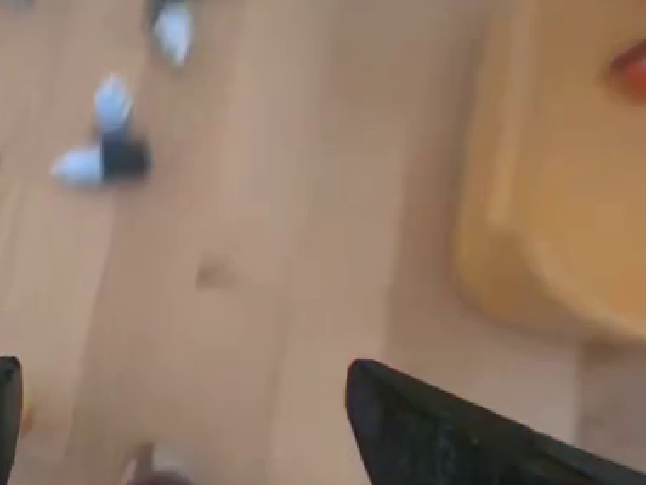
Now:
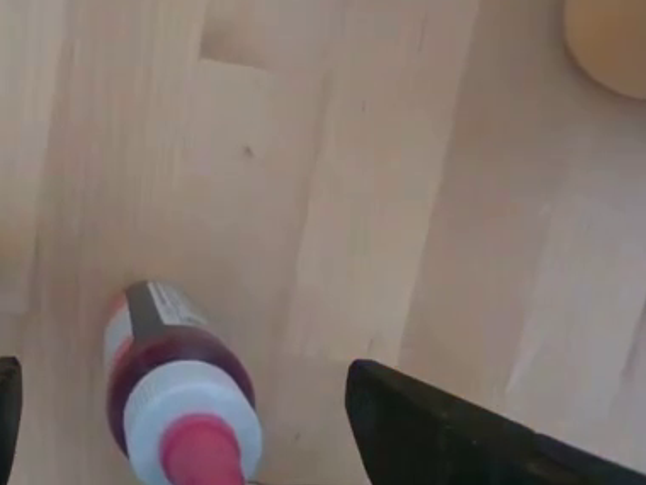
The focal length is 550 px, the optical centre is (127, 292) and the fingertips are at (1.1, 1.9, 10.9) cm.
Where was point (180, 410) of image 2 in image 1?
out of view
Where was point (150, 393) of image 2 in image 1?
out of view
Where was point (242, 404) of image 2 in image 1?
out of view
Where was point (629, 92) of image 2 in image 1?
[507, 319]
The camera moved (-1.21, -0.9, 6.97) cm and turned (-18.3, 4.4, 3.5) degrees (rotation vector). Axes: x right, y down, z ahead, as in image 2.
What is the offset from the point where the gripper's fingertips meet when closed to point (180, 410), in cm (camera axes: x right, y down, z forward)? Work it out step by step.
Same point in image 1: out of view, so can't triangulate
Estimated depth: about 10.1 cm
Right of the camera = (x - centre x) * depth / focal length = (180 - 127) * 10.1 / 550 = 1.0 cm
Down from the camera = (y - centre y) * depth / focal length = (410 - 292) * 10.1 / 550 = 2.2 cm
From the fingertips = (right, down, depth) - fingertips = (1.0, 2.2, 10.1) - (1.1, 1.9, 10.9) = (-0.1, 0.3, -0.8) cm
Would closing now pinch that exact spot? yes
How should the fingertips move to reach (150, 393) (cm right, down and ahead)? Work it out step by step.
Same point in image 1: out of view, so can't triangulate
Estimated depth: about 10.5 cm
Right of the camera = (x - centre x) * depth / focal length = (150 - 127) * 10.5 / 550 = 0.4 cm
Down from the camera = (y - centre y) * depth / focal length = (393 - 292) * 10.5 / 550 = 1.9 cm
From the fingertips = (right, down, depth) - fingertips = (0.4, 1.9, 10.5) - (1.1, 1.9, 10.9) = (-0.7, 0.0, -0.4) cm
Would closing now pinch that exact spot? yes
